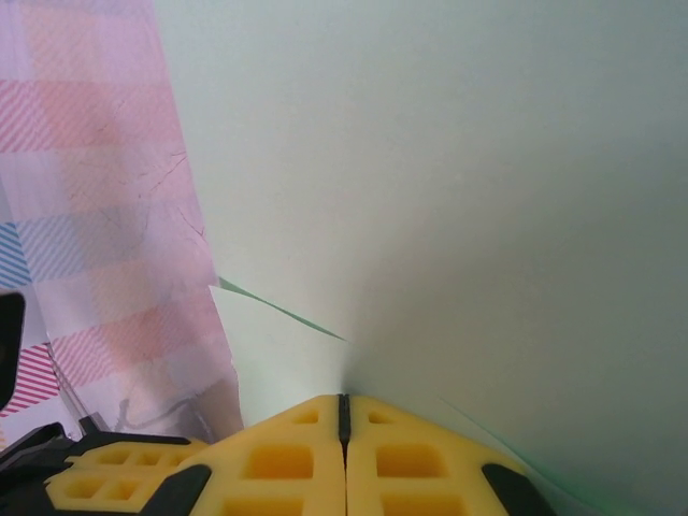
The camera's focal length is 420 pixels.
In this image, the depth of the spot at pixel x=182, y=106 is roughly 4.7 in.
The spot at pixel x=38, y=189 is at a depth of 13.0 in.
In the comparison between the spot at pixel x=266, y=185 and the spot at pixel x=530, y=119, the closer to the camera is the spot at pixel x=530, y=119.
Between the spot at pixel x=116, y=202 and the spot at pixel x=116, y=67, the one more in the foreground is the spot at pixel x=116, y=67.
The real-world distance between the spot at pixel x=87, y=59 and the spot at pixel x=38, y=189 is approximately 8.3 in.
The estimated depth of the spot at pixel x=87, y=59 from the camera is 6.6 in.
